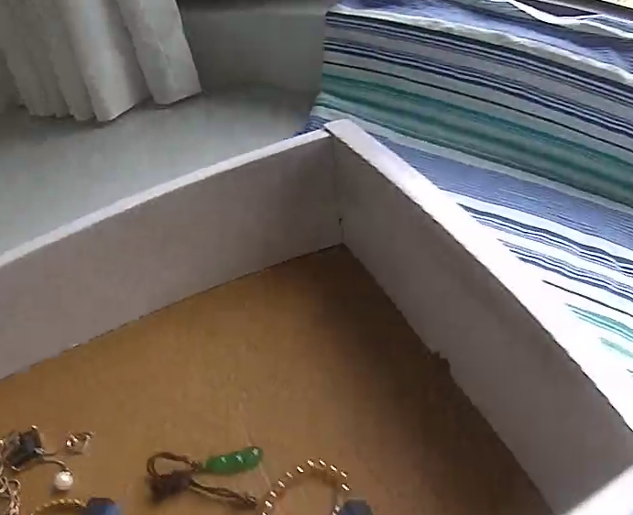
If I'm looking through this camera, how far away is the spot at (128, 174), in millimeters? Tell me briefly.
It's 605 mm away.
The spot at (525, 190) — depth, in millimeters? Tell me briefly.
About 483 mm.
Out of the spot at (251, 331) and the spot at (525, 34), which is closer in? Tell me briefly.
The spot at (251, 331) is nearer.
Report the depth value at the spot at (31, 498). Give it in millimeters. Tell me briefly.
Close to 296 mm.
Distance of the spot at (400, 505) from the lens, in millimeters? Tell me briefly.
Somewhere near 276 mm.
